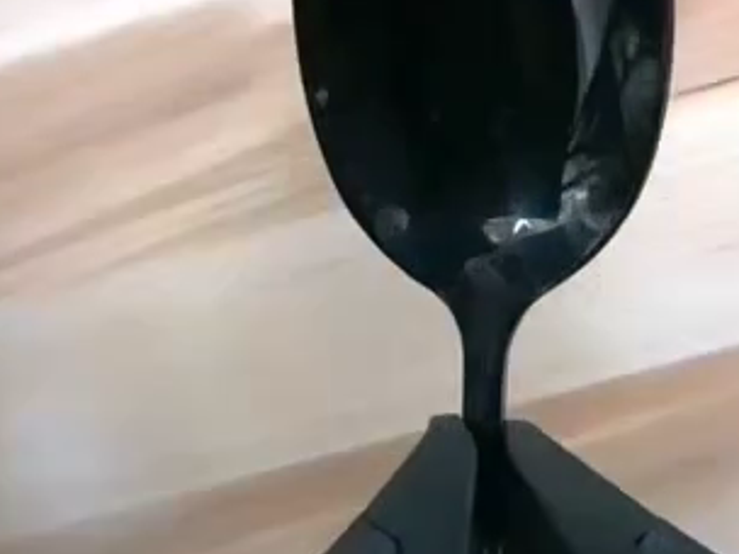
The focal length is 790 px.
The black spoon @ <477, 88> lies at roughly 0.093 m from the camera.
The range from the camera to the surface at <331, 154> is 0.101 m.
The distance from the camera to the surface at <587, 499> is 0.077 m.
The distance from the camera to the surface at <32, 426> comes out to 0.153 m.
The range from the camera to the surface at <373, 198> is 0.102 m.
